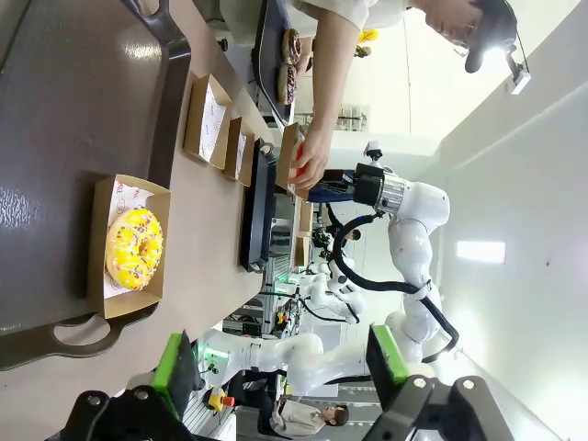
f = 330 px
- I'd like the distance from the camera to the yellow donut near (134, 249). Measure in cm.
- 34.1 centimeters
- Distance of the spot at pixel (550, 133) from the lens? Measure in cm.
- 189.6 centimeters
- The spot at pixel (112, 421) is how far from the camera? Measure in cm.
- 7.8 centimeters
- What's the camera depth reading for the spot at pixel (359, 135)? Measure in cm.
- 495.7 centimeters
- How far does the spot at pixel (220, 369) lie from the point of view of this shot? Measure in cm.
- 104.1 centimeters
- The spot at pixel (117, 111) and the spot at pixel (222, 202): which is further from the camera?
- The spot at pixel (222, 202)
